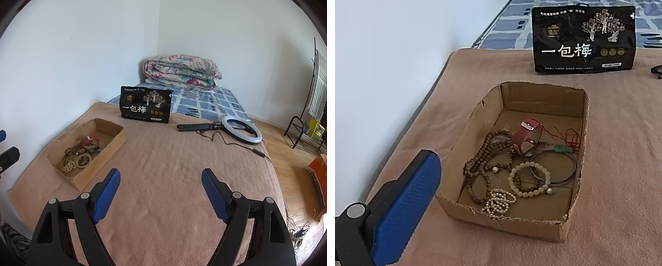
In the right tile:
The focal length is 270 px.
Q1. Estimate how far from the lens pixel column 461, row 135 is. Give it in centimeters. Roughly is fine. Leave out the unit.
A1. 40

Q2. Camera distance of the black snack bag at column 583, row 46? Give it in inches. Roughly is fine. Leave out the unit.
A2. 22

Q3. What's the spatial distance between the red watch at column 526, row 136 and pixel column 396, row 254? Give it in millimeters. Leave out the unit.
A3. 318

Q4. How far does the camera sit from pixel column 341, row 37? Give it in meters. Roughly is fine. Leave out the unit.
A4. 0.36

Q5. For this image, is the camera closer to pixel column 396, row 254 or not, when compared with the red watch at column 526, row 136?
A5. yes

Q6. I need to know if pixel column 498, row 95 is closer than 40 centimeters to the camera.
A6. no

